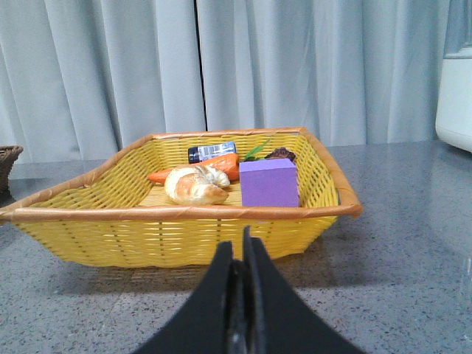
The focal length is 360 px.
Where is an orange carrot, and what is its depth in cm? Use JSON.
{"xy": [226, 162], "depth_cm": 54.2}
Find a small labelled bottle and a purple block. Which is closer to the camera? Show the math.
Small labelled bottle: pixel (199, 154), depth: about 57.9 cm
Purple block: pixel (269, 184), depth: about 37.7 cm
Comparison: 37.7 < 57.9
Answer: purple block
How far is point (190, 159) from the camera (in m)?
0.584
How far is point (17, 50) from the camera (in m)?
0.742
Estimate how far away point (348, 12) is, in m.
0.690
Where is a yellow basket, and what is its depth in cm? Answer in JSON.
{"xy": [107, 217], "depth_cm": 27.5}
